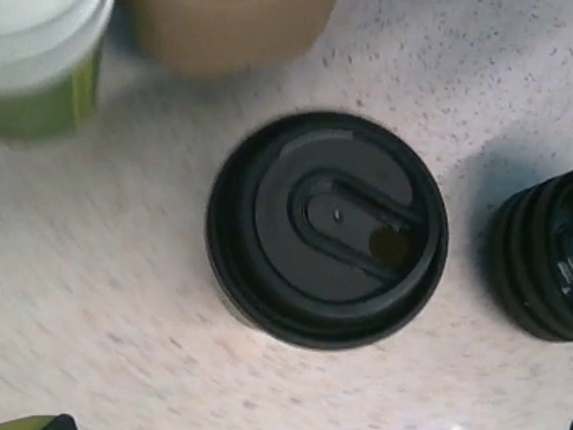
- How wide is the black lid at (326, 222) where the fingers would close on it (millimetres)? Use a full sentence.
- Edge to edge, the black lid at (326, 222) spans 84 mm.
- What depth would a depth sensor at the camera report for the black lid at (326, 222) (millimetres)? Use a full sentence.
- By my estimate, the black lid at (326, 222) is 220 mm from the camera.
